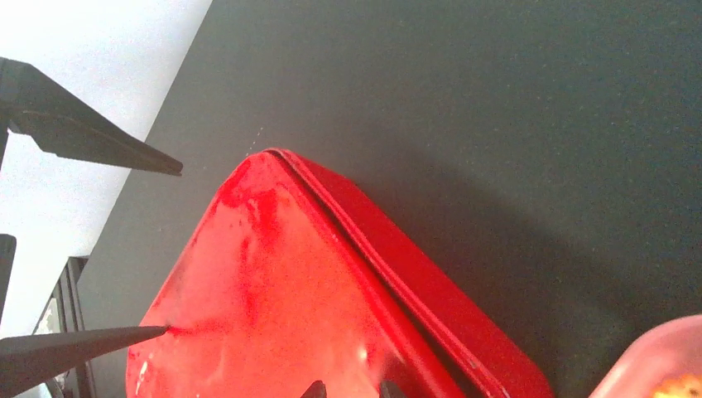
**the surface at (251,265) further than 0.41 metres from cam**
nope

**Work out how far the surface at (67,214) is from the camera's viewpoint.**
0.552 metres or so.

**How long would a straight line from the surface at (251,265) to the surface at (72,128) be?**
The distance is about 0.105 metres.

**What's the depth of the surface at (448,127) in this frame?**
Approximately 0.199 metres.

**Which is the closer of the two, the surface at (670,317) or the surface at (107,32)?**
The surface at (670,317).

